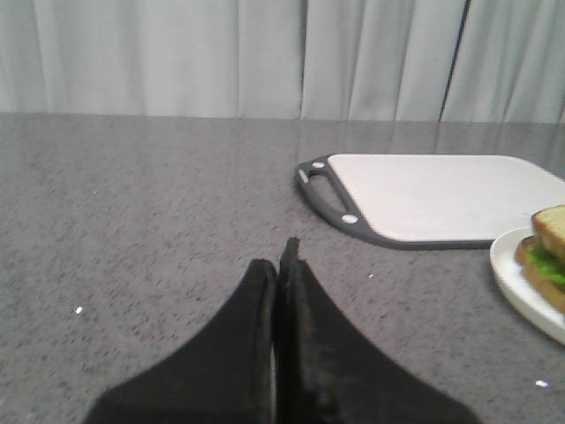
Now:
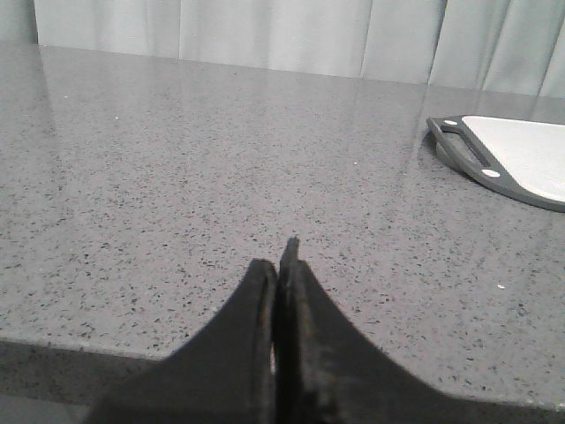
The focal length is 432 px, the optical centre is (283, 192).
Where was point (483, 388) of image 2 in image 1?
out of view
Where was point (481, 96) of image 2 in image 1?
[347, 127]
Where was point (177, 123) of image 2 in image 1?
[50, 200]
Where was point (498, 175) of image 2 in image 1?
[355, 220]
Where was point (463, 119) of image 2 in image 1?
[329, 159]
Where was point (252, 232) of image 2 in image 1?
[134, 327]
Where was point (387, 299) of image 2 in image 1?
hidden
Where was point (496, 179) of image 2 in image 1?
[353, 225]
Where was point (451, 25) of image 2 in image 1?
[313, 65]
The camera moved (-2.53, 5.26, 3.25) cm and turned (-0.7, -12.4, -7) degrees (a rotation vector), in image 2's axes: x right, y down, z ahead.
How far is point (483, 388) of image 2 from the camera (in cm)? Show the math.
Same point in image 1: out of view, so can't triangulate
Depth: about 18.6 cm
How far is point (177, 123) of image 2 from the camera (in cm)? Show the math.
Same point in image 1: (50, 200)
Lens distortion: small
Without the rotation = (50, 200) rotated by (0.7, 12.4, 7) degrees = (160, 174)
Shift in y = 174 - 123 = 51 px
Pixels from centre = 174 - 192 = -18 px
Depth = (focal length * move down - pixels from centre * move ahead) / shift = (432 * 5.26 - (-18) * 3.25) / 51 = (2272.32 - (-58.5)) / 51 = 2330.82 / 51 = 45.7 cm
